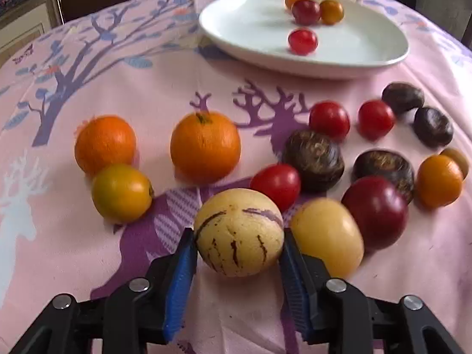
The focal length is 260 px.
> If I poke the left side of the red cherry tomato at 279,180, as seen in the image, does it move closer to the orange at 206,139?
No
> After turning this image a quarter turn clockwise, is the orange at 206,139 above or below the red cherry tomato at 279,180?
Above
